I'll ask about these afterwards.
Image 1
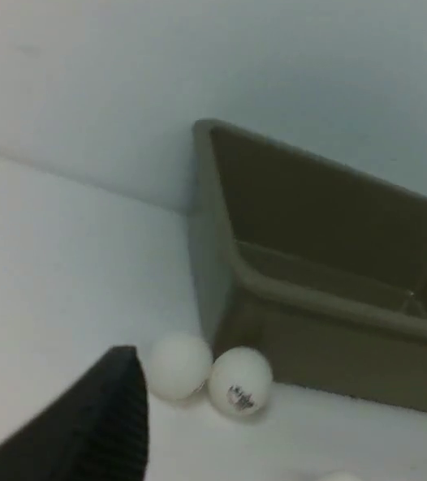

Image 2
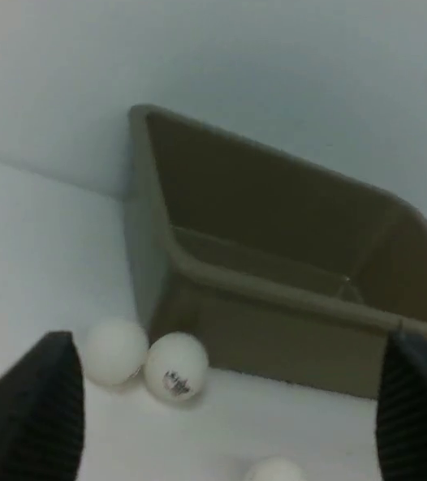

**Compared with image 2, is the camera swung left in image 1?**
yes

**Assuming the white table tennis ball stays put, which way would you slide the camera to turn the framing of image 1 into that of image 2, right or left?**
right

